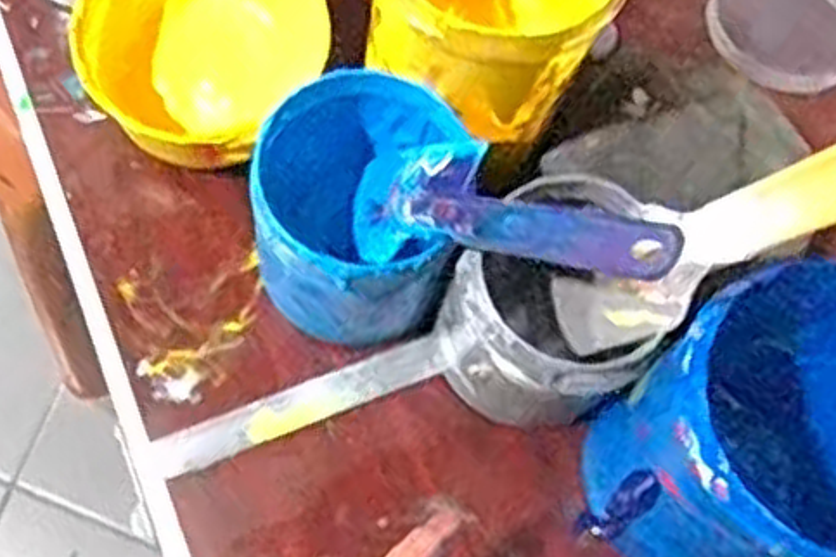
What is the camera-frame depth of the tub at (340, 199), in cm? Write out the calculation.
Edge pixels: (359, 68), (359, 350)
True size across the view ≈ 11.9 cm
Size in the image = 350 − 68 = 282 px
Focal length ≈ 1120 px
Distance from the camera = focal length × true size ÷ size in the image = 1120 × 11.9 ÷ 282 = 47.3 cm
